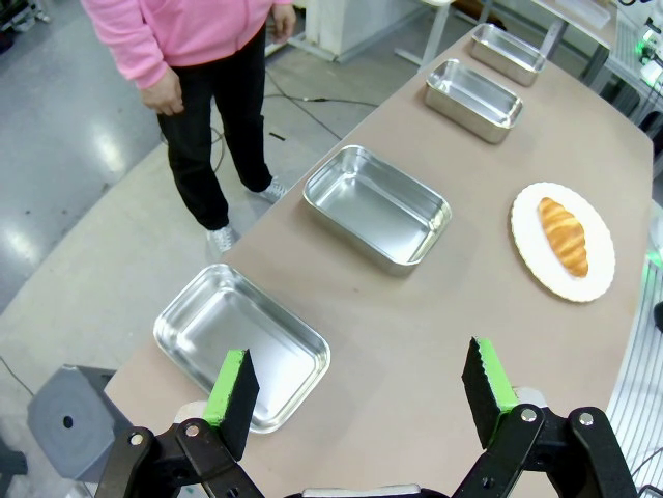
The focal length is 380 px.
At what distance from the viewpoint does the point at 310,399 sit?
426 millimetres

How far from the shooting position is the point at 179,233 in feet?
5.029

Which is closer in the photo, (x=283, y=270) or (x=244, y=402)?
(x=244, y=402)

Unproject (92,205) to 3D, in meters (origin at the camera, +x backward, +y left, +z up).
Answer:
(-1.558, 1.154, 0.235)

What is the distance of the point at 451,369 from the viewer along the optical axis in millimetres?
453

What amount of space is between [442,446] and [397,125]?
1.700 ft

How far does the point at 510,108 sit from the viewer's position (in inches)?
25.82

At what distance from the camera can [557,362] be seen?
46.2 centimetres

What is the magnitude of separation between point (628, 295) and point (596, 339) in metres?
0.133

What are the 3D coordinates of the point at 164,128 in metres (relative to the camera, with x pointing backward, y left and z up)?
(-0.940, 0.467, 0.352)

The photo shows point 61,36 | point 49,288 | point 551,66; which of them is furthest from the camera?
point 61,36

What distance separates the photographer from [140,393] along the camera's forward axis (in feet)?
1.323

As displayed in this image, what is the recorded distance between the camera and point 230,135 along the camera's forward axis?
124.3 cm

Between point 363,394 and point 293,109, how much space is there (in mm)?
1739

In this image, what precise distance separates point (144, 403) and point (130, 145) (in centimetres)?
173.7

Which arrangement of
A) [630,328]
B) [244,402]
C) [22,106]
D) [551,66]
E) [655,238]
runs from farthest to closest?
[22,106] → [551,66] → [655,238] → [630,328] → [244,402]

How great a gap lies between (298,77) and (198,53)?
1420 millimetres

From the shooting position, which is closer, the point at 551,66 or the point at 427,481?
the point at 427,481

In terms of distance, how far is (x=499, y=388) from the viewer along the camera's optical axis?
4.12 inches

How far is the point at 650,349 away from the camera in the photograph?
1.874ft

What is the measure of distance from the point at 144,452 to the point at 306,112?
6.450 feet

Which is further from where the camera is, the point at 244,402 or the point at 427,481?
the point at 427,481

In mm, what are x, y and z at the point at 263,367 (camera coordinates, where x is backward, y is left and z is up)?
(-435, 82, -136)
